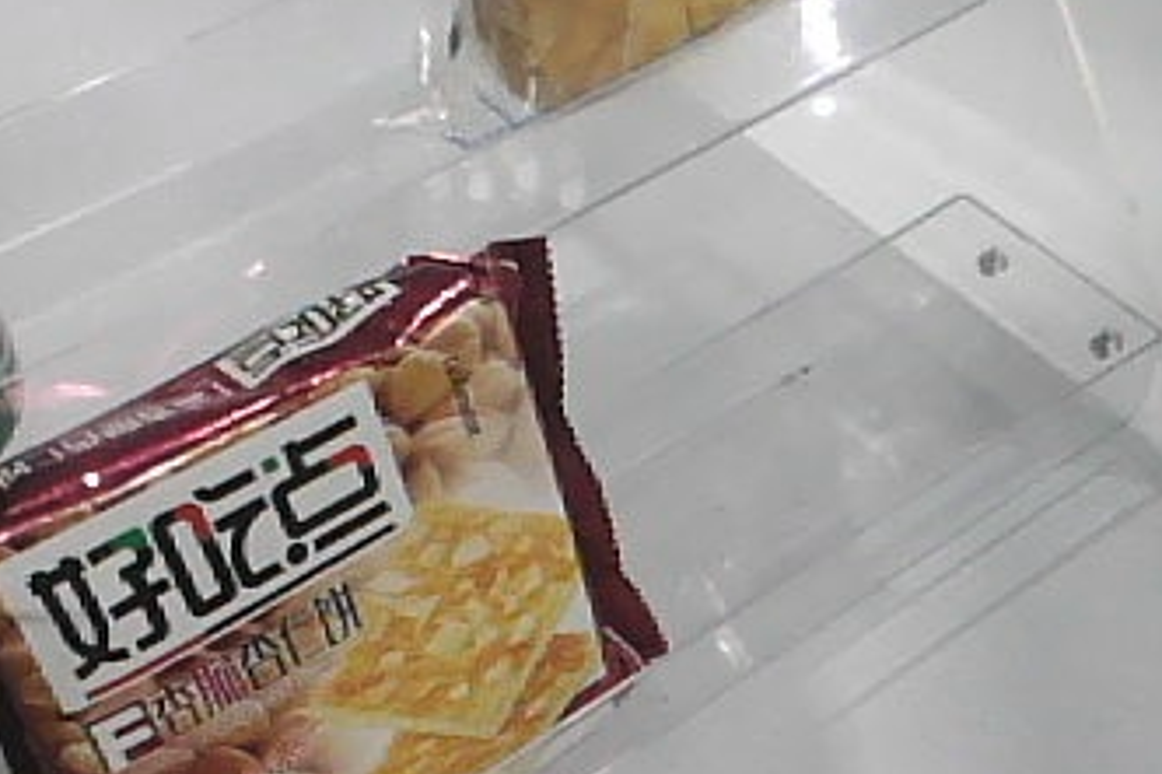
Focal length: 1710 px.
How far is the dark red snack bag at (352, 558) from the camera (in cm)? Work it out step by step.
True size ≈ 13.2 cm
Edge pixels: (7, 764), (567, 432)
Size in pixels = √((567 - 7)² + (764 - 432)²) = 651 px
Depth = focal length × true size / size in pixels = 1710 × 13.2 / 651 = 34.7 cm
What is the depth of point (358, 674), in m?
0.358
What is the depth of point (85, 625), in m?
0.317
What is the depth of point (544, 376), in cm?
36.2
